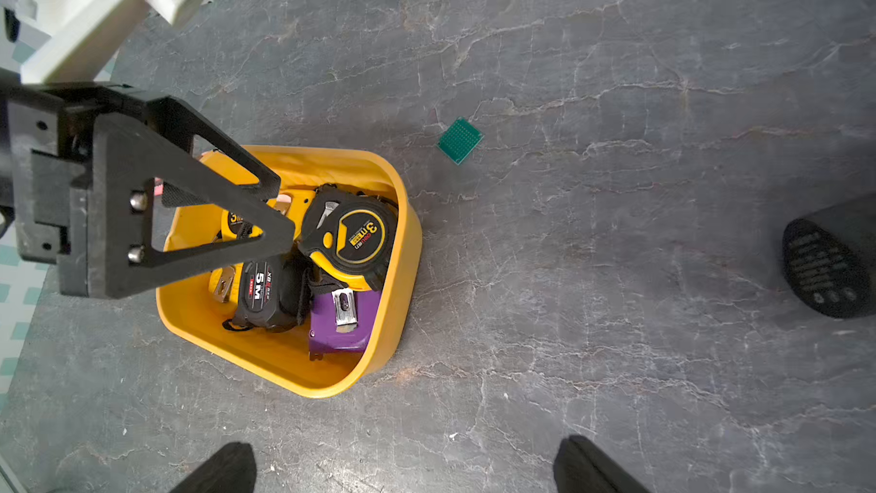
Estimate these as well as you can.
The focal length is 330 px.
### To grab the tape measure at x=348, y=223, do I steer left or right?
left

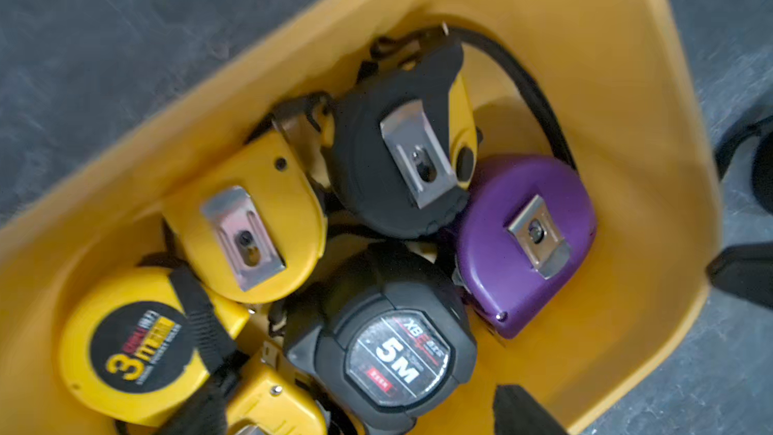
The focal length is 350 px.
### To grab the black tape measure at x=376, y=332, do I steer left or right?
right

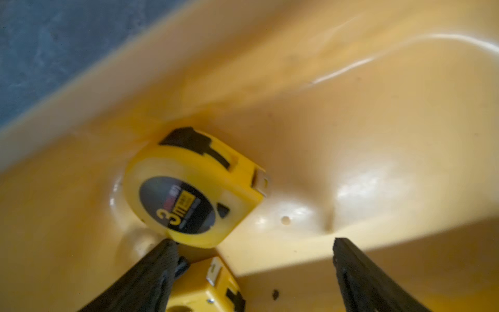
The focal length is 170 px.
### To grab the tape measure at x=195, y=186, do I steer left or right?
left

